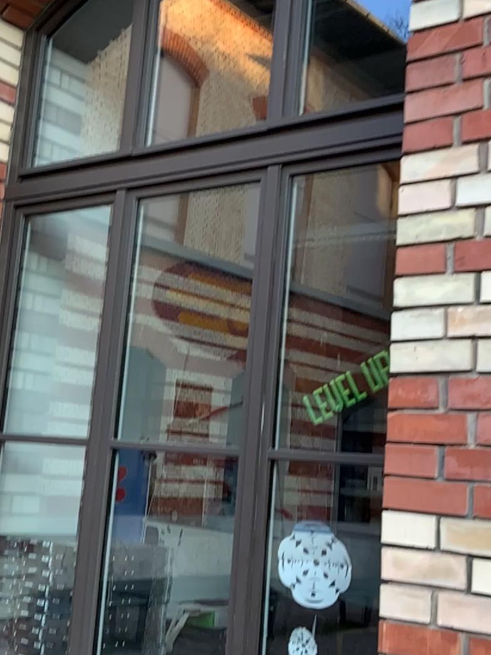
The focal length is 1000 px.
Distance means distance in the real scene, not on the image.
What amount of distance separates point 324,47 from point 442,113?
2707 millimetres

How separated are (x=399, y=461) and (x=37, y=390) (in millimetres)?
1823

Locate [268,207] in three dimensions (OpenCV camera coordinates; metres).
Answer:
(0.06, -0.32, 2.64)

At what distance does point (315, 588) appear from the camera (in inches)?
99.5

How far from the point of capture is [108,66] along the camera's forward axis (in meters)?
3.82

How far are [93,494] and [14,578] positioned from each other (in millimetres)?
680

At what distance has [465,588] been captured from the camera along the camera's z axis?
194cm

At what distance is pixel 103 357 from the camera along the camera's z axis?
3.01 metres

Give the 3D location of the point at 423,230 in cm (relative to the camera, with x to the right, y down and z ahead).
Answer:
(38, -21, 214)

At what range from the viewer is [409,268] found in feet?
7.05

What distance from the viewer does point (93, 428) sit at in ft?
9.72

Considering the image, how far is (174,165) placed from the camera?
295 centimetres

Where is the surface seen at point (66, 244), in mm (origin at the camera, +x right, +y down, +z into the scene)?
(-650, -298, 3596)

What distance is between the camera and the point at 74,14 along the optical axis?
11.5ft

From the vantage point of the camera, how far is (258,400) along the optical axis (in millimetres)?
2593
